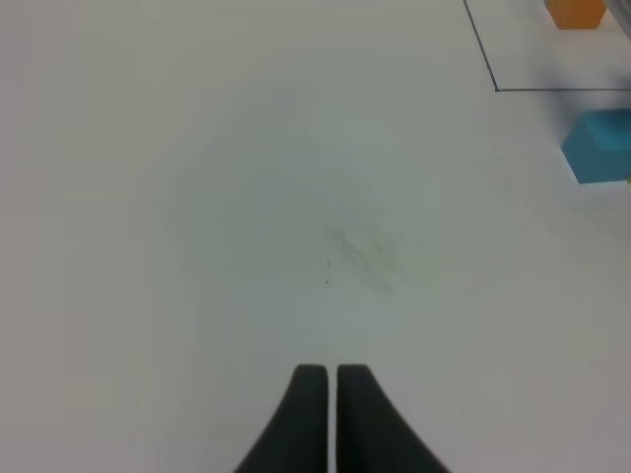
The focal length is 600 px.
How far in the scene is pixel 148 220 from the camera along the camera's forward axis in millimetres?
411

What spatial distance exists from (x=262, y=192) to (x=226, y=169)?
0.114ft

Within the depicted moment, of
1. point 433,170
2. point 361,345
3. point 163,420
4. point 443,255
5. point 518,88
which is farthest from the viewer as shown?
point 518,88

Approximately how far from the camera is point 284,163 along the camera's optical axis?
451 mm

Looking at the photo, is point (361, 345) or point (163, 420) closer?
point (163, 420)

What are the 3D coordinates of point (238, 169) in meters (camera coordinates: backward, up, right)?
(-0.444, 0.052, -0.062)

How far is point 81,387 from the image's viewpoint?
1.107ft

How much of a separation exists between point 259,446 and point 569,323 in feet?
1.123

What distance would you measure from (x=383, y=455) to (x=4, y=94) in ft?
1.605

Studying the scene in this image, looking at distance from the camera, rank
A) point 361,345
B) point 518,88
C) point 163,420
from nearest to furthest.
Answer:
point 163,420
point 361,345
point 518,88

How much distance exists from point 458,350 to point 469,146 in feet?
0.595

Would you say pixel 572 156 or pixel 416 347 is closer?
pixel 416 347

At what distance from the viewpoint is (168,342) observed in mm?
357

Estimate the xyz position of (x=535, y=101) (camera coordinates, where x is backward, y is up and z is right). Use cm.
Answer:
(-51.3, 11.8, 18.3)

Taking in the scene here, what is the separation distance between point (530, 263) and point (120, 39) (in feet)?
1.268

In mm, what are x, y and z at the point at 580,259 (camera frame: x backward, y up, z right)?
(-417, -13, 179)

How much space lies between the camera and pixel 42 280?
0.377 meters

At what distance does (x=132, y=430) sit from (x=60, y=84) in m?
0.299

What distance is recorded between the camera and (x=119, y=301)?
0.372 m

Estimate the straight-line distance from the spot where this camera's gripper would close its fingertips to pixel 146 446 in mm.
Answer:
233

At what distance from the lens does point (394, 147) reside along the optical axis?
469mm

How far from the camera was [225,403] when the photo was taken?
0.337 m

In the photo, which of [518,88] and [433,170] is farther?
[518,88]

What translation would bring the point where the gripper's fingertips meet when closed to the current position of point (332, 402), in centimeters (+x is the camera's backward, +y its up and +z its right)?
(1.6, 0.1, -0.1)

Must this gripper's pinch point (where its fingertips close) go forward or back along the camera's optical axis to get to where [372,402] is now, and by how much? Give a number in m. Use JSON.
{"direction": "back", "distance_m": 0.020}

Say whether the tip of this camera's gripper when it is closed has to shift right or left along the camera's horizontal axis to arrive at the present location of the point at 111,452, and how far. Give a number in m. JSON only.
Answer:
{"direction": "left", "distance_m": 0.113}

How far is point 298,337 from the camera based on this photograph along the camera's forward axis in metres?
0.365
